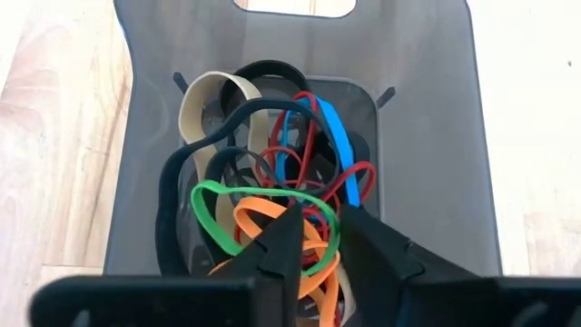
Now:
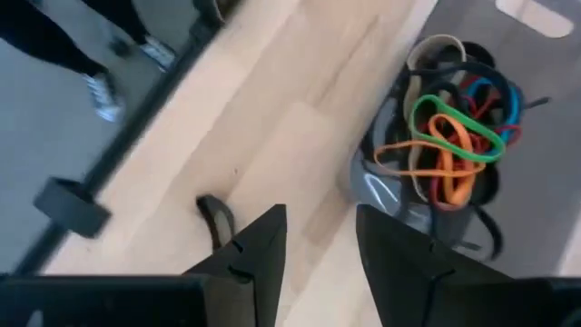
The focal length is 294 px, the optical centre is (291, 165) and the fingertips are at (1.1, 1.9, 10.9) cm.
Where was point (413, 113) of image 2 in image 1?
[207, 218]
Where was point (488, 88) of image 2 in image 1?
[300, 122]
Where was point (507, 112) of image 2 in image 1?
[335, 153]
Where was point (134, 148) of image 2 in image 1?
out of view
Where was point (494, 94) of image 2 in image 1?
[313, 130]
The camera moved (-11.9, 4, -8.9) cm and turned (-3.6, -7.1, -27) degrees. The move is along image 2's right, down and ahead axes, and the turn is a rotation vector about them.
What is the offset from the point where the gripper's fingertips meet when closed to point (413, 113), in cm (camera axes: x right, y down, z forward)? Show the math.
In image 1: (207, 218)
Lens distortion: small
Without the rotation = (207, 218) rotated by (3.6, 7.1, 27) degrees = (234, 164)
Shift in x = 234 - 413 = -179 px
Pixels from centre = 234 - 291 = -57 px
Depth = (focal length · move right - pixels from centre · move ahead) / shift = (294 · (-11.9) - (-57) · (-8.9)) / (-179) = (-3498.6 - 507.3) / (-179) = -4005.9 / (-179) = 22.4 cm
Right of the camera = (x - centre x) · depth / focal length = (413 - 291) · 22.4 / 294 = 9.3 cm
Down from the camera = (y - centre y) · depth / focal length = (113 - 165) · 22.4 / 294 = -4.0 cm
From the fingertips = (right, down, depth) - fingertips = (9.3, -4.0, 22.4) - (1.1, 1.9, 10.9) = (8.2, -5.9, 11.5) cm
Between the fingers? no
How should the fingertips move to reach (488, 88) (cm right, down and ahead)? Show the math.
In image 1: (300, 122)
Lens distortion: small
Without the rotation = (300, 122) rotated by (3.6, 7.1, 27) degrees = (359, 120)
Shift in x = 359 - 488 = -129 px
Pixels from centre = 359 - 291 = 68 px
Depth = (focal length · move right - pixels from centre · move ahead) / shift = (294 · (-11.9) - 68 · (-8.9)) / (-129) = (-3498.6 - (-605.2)) / (-129) = -2893.4 / (-129) = 22.4 cm
Right of the camera ≈ 15.2 cm
Down from the camera ≈ -5.9 cm
From the fingertips = (right, down, depth) - fingertips = (15.2, -5.9, 22.4) - (1.1, 1.9, 10.9) = (14.1, -7.8, 11.5) cm
Between the fingers? no
